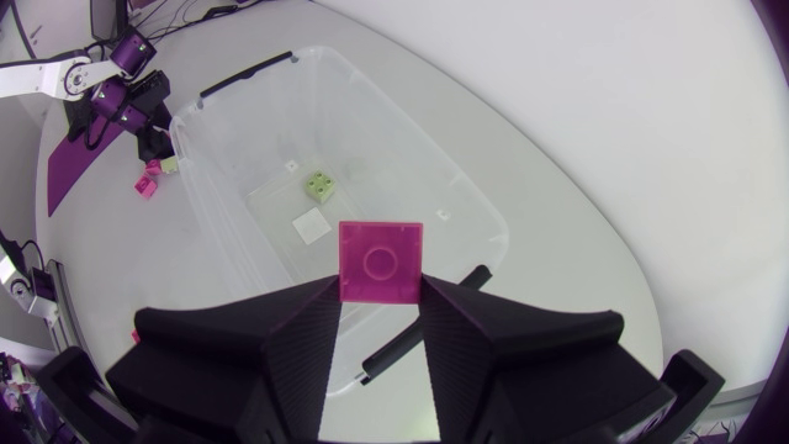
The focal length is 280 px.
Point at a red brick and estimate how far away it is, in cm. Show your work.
Location: (379, 260)
Edges: (339, 262), (421, 262)
Size in pixels = 421 - 339 = 82 px
True size ≈ 3.0 cm
Distance from the camera = focal length * true size / size in pixels = 280 * 3.0 / 82 = 10.2 cm
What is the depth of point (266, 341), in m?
0.04
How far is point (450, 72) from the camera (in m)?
0.54
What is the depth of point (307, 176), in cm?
39.4
